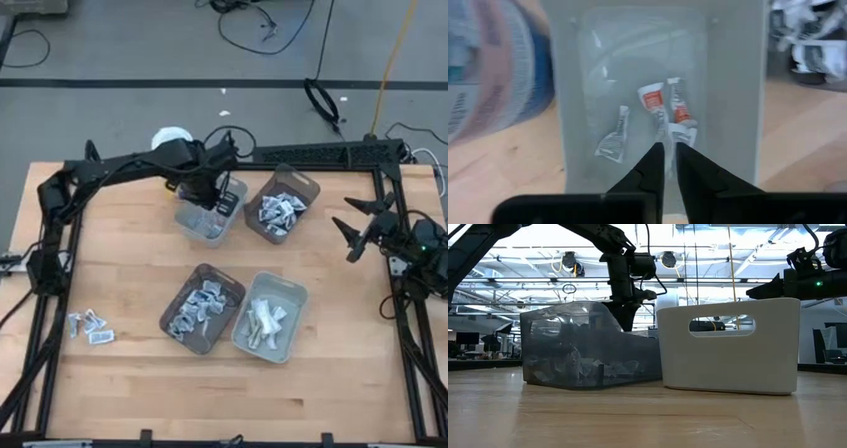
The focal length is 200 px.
Measure how far the small pale packet @ (667, 132) is from the gripper's fingertips. Give it in mm.
Answer: 90mm
